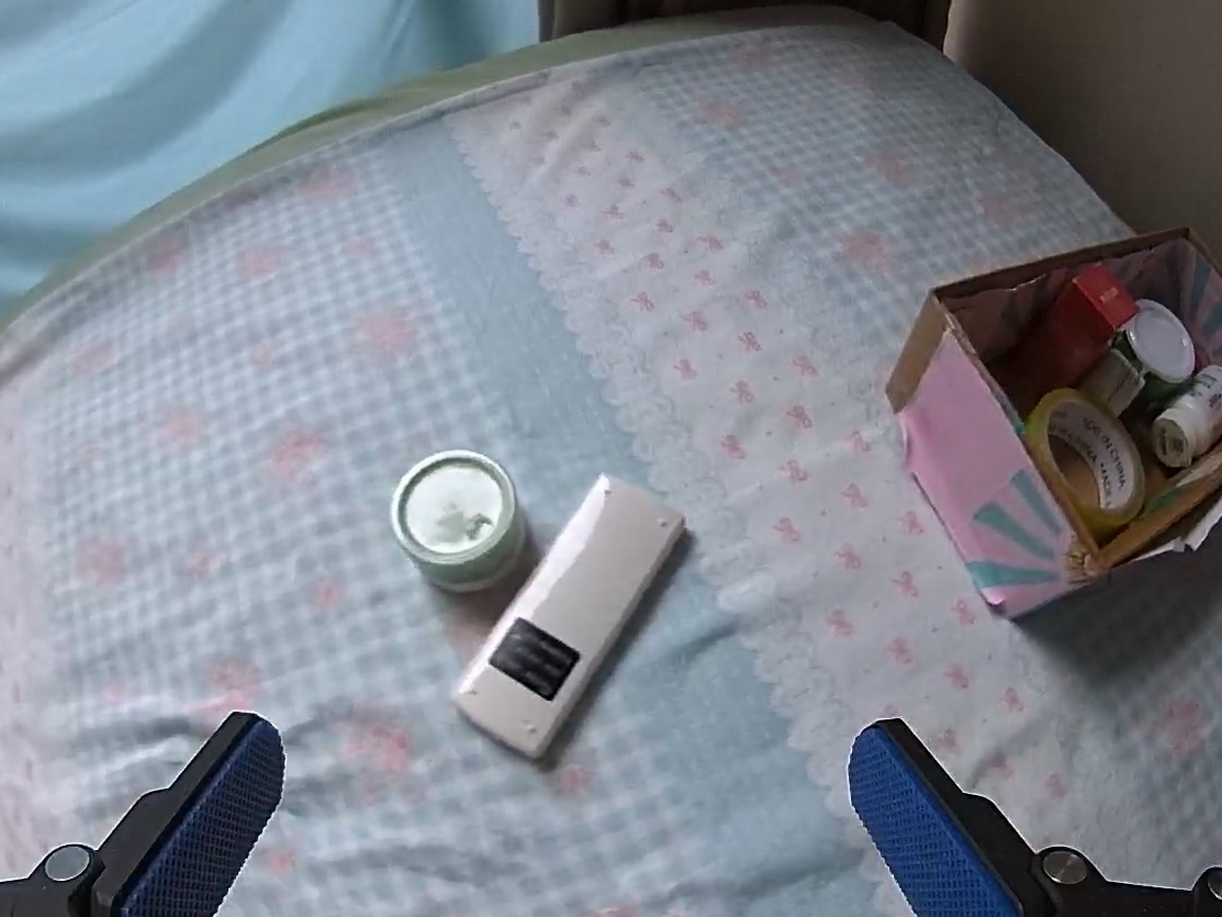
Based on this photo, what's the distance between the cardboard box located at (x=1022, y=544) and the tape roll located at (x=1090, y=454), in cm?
Roughly 14.3 cm.
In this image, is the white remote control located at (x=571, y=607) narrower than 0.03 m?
nope
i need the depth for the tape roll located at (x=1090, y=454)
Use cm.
Its depth is about 36.3 cm.
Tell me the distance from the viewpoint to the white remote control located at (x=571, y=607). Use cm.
Depth: 35.3 cm.
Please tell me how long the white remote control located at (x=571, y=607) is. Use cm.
That's around 15.4 cm.
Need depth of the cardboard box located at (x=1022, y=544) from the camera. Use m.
I'd say 0.304 m.
